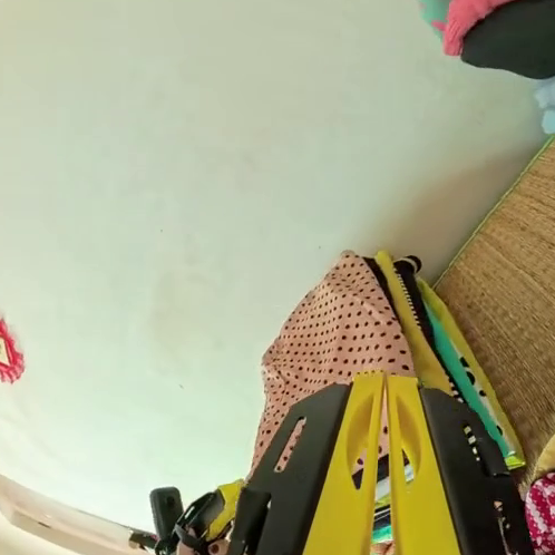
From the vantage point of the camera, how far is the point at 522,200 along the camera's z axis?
36.2cm

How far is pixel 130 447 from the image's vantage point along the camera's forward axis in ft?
2.673

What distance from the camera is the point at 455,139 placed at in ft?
1.354

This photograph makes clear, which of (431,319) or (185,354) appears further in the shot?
(185,354)

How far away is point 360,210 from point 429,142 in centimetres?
14.7

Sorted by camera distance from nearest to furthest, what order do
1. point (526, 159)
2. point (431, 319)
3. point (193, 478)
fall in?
point (431, 319) → point (526, 159) → point (193, 478)

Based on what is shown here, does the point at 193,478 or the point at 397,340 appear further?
the point at 193,478

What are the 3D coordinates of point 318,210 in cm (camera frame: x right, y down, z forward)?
(5.8, -10.4, 48.8)

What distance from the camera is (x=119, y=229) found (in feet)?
1.727

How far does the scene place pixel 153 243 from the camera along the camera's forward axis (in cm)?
53.2

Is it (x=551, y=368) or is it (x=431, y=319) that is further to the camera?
(x=431, y=319)

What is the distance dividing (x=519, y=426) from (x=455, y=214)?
36.0cm

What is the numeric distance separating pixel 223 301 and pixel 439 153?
16.72 inches

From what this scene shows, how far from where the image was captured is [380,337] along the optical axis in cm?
26.0

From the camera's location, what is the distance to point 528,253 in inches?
11.95

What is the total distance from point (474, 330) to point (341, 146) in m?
0.316

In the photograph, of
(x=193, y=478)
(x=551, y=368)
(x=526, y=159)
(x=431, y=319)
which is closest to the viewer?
(x=551, y=368)

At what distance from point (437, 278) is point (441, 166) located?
0.187 meters

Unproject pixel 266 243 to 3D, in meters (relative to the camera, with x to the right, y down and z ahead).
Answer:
(-0.018, -0.054, 0.517)

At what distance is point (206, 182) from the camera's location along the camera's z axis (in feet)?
1.596

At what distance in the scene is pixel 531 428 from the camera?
0.193 m

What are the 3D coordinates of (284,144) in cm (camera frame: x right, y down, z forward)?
(0.1, -19.1, 45.1)

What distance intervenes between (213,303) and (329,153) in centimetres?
31.1
